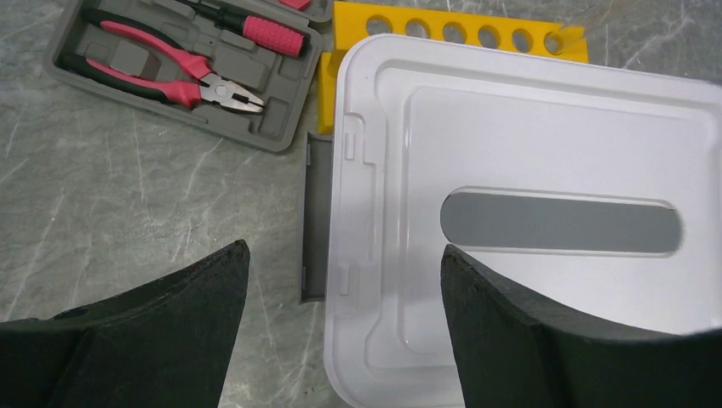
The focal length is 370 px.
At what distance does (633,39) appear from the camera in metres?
0.461

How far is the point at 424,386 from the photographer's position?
0.198 m

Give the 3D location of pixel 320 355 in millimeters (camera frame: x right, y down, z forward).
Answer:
(-36, 137, 337)

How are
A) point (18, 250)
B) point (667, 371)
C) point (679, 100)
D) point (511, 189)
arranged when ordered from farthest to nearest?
point (18, 250) > point (679, 100) > point (511, 189) > point (667, 371)

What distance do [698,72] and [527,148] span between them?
0.450m

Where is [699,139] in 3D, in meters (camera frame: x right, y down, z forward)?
(0.244, -0.048, 0.261)

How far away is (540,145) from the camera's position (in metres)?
0.229

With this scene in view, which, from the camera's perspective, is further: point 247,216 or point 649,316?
point 247,216

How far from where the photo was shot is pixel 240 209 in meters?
0.333

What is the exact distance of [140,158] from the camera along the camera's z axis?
31.7 cm

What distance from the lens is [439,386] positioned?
19.9 centimetres

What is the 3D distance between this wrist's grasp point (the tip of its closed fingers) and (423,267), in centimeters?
7.1

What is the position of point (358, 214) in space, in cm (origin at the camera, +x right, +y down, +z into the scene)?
(-0.1, 0.4, 19.9)

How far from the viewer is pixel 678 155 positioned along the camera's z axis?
10.06 inches

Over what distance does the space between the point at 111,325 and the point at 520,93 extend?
0.239 metres

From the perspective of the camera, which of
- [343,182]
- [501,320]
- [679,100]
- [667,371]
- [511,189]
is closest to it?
[667,371]

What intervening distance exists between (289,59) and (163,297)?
30.5 cm

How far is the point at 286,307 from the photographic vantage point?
33.4 cm

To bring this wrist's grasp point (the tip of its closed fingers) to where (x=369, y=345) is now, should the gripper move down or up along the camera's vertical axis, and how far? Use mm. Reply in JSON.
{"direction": "down", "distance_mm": 56}

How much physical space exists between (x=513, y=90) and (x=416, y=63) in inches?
2.63

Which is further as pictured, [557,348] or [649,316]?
[649,316]

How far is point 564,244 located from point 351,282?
136 mm

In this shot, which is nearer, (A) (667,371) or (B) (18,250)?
(A) (667,371)

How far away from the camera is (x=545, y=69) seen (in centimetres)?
23.3

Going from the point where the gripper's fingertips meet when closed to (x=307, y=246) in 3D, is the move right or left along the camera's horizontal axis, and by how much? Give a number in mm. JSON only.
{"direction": "left", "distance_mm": 25}

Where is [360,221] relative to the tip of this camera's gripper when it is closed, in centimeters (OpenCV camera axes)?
(0.6, -0.9, 5.0)

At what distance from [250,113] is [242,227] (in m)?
0.103
